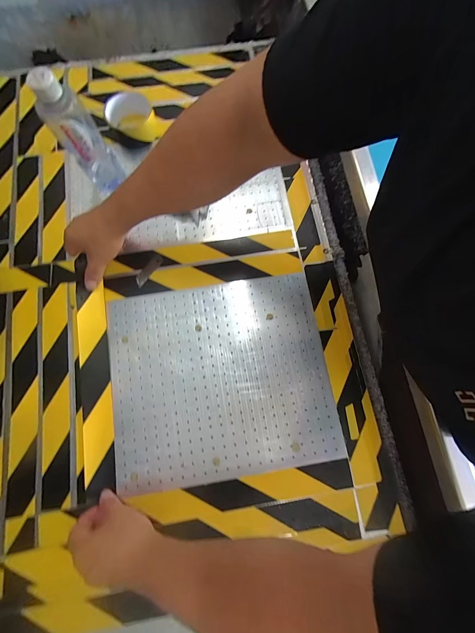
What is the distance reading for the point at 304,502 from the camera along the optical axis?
36.3cm

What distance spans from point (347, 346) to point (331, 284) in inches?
4.11

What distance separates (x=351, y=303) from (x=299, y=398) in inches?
7.38

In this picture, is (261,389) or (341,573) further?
(261,389)

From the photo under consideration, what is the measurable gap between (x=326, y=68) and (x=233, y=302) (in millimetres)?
293

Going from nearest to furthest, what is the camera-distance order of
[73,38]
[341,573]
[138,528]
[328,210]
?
[341,573]
[138,528]
[328,210]
[73,38]

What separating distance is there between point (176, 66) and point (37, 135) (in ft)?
1.019

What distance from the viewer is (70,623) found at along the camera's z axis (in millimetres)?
326

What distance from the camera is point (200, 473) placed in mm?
370

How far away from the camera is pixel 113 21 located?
0.647m

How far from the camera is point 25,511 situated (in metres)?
0.358

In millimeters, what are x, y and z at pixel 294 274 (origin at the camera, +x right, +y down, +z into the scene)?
(96, -71, 439)

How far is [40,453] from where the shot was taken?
37.8cm

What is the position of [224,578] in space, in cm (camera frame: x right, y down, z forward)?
(-1.1, 22.5, 22.4)

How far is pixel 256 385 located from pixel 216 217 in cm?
29.4

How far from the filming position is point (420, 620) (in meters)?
0.166

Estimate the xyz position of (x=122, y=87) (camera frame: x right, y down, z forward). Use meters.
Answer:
(-0.230, -0.460, 0.522)

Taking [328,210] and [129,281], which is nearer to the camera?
[129,281]

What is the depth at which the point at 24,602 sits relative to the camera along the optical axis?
331mm

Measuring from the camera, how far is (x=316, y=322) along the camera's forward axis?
42.1cm

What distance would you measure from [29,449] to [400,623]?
0.458 metres

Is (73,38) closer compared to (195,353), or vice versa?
(195,353)

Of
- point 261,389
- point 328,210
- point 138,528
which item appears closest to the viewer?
point 138,528
